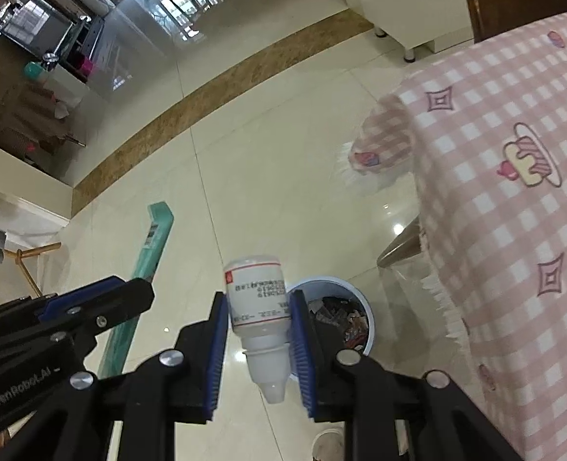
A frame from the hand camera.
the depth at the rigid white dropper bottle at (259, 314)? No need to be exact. 0.11 m.
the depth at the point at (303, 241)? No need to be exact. 0.97 m.
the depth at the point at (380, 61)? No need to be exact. 1.09 m.
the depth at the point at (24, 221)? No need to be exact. 1.36 m.
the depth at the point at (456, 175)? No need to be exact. 0.17 m.
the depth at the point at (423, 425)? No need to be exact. 0.06 m.
